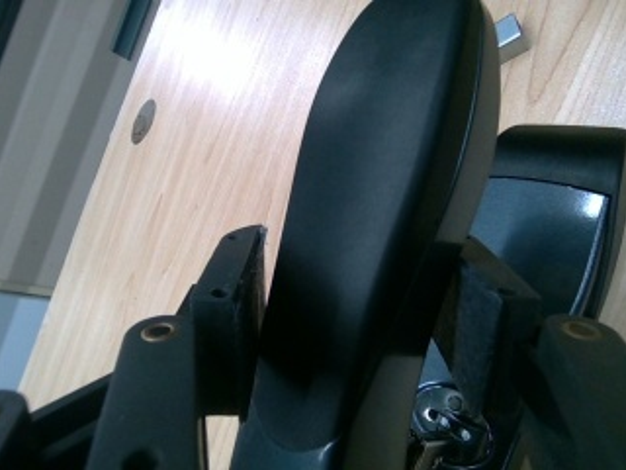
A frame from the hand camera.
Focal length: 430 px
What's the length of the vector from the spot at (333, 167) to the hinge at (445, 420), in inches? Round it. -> 4 in.
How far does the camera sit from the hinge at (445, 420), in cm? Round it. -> 14 cm.
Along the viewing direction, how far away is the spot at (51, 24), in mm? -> 1230 mm.
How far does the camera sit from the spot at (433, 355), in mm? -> 145 mm.
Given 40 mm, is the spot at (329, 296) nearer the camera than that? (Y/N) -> N.
